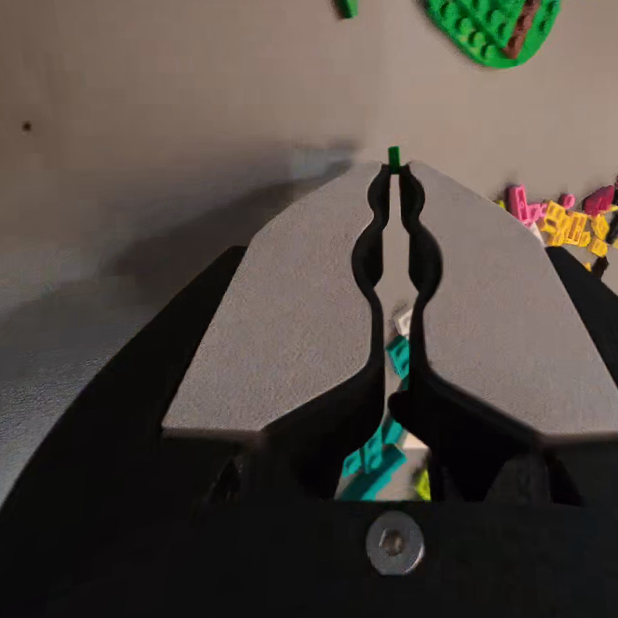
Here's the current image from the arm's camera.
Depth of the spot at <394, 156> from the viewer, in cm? 13.1 cm
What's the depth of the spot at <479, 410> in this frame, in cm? 6.8 cm
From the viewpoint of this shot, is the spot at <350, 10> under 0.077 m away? no
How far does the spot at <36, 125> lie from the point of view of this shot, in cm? 10.0 cm
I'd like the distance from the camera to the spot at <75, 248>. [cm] 11.4 cm
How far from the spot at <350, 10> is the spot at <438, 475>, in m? 0.193 m
